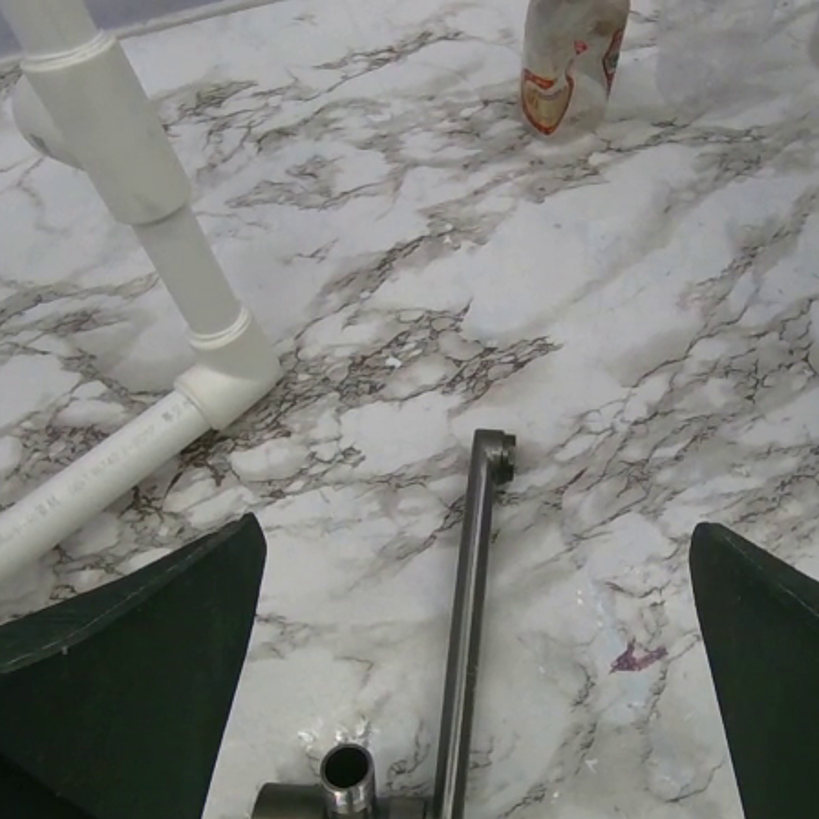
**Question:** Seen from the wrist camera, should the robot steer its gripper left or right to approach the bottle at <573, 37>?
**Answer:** right

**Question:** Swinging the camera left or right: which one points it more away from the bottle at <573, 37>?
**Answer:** left

